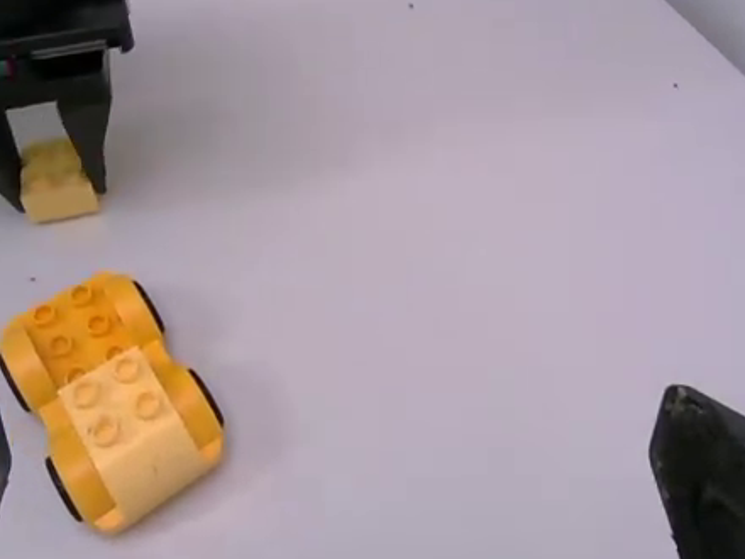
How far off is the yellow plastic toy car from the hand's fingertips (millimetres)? Approx. 158 millimeters.
